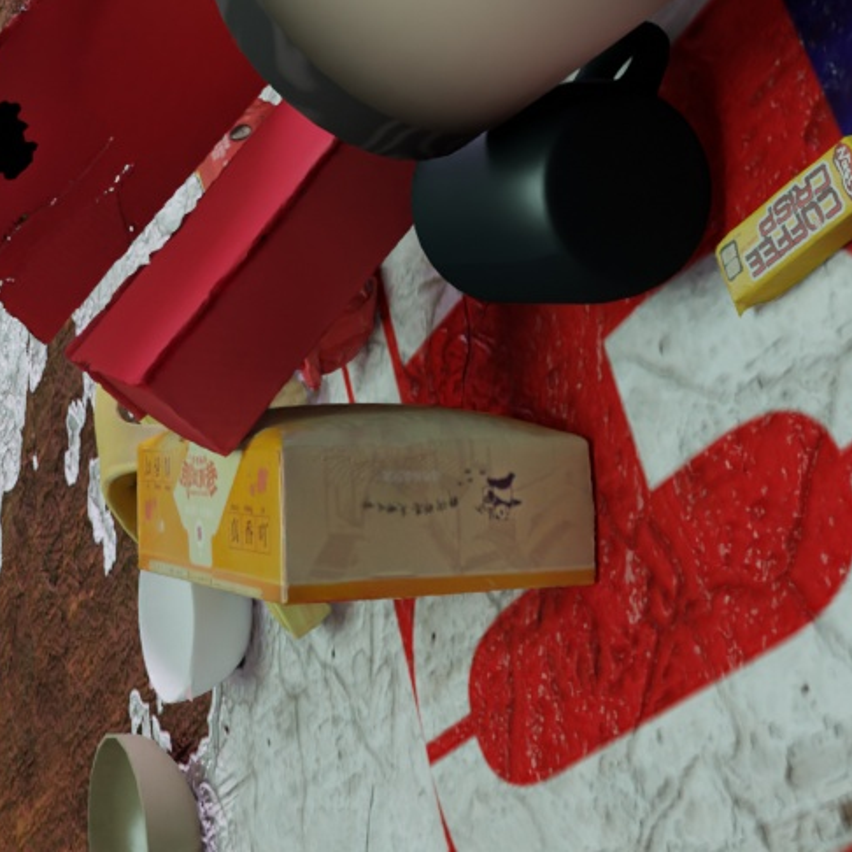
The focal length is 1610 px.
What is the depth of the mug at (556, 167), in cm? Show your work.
Edges: (445, 280), (692, 127)
Actual size across the line of sight ~ 11.4 cm
Size in pixels = sqrt((692 - 445)**2 + (280 - 127)**2) = 291 px
Distance = focal length * actual size / size in pixels = 1610 * 11.4 / 291 = 63.1 cm
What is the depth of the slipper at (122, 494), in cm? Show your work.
Edges: (296, 377), (296, 637)
Actual size across the line of sight ~ 15.9 cm
Size in pixels = 637 - 377 = 260 px
Distance = focal length * actual size / size in pixels = 1610 * 15.9 / 260 = 98.5 cm
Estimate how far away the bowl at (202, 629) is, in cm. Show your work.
Edges: (170, 577), (170, 703)
Actual size across the line of sight ~ 8.3 cm
Size in pixels = 703 - 577 = 126 px
Distance = focal length * actual size / size in pixels = 1610 * 8.3 / 126 = 106.1 cm
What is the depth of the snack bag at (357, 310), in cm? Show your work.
Edges: (235, 125), (352, 360)
Actual size across the line of sight ~ 14.8 cm
Size in pixels = sqrt((352 - 235)**2 + (360 - 125)**2) = 263 px
Distance = focal length * actual size / size in pixels = 1610 * 14.8 / 263 = 90.6 cm
